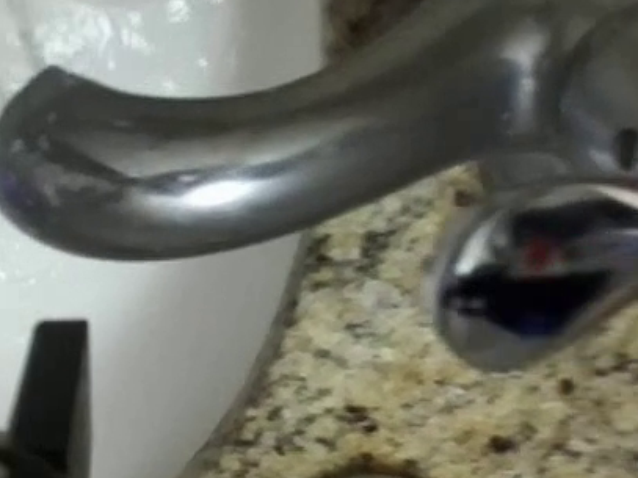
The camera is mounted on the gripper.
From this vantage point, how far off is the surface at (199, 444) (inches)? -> Somewhere near 14.9 in.
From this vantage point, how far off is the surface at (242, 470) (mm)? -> Looks like 363 mm.
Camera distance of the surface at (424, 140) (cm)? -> It's roughly 23.6 cm from the lens.
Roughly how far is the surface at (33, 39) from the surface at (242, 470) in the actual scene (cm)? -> It comes to 18.3 cm.
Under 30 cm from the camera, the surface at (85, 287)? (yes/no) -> No.
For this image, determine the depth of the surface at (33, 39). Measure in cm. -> Close to 42.9 cm.
